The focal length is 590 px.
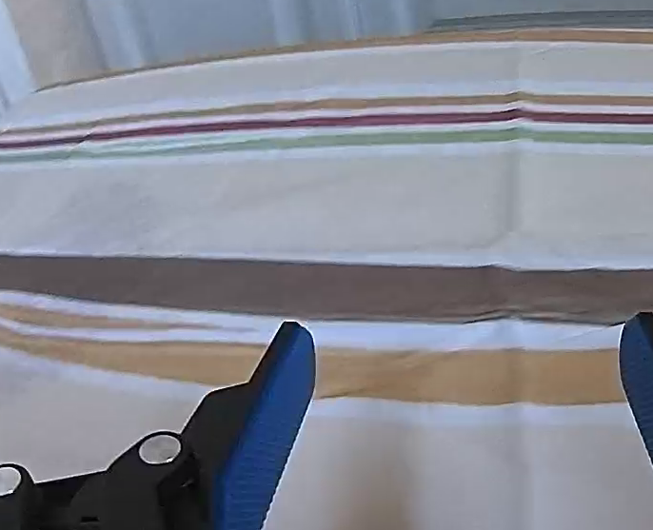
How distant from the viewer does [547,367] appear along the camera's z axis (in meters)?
0.190

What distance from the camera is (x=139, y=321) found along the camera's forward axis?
25.5cm

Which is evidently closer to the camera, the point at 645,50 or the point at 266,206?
the point at 266,206

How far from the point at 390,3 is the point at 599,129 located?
466mm

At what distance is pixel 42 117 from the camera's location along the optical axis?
1.516 feet

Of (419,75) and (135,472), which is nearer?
(135,472)

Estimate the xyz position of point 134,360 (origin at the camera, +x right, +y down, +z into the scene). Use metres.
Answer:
(-0.083, 0.041, 0.239)

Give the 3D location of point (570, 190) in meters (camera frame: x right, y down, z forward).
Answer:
(0.112, -0.033, 0.250)

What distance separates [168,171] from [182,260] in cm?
8.5

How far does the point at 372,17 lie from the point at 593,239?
55.3 cm

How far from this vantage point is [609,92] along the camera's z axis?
0.303m

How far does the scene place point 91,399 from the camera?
8.98 inches

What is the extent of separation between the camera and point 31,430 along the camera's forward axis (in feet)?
0.729

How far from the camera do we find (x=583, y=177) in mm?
255

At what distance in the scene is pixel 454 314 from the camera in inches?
8.57

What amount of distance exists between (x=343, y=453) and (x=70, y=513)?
0.120m

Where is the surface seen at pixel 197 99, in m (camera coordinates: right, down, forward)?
(-0.097, -0.115, 0.405)

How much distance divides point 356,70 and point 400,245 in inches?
7.17

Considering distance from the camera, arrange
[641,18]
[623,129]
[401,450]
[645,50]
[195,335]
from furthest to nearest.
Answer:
[641,18], [645,50], [623,129], [195,335], [401,450]

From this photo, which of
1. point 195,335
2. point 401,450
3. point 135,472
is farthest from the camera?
point 195,335

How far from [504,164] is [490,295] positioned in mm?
87

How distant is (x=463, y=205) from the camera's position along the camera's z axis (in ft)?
0.858

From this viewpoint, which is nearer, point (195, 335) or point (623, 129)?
point (195, 335)
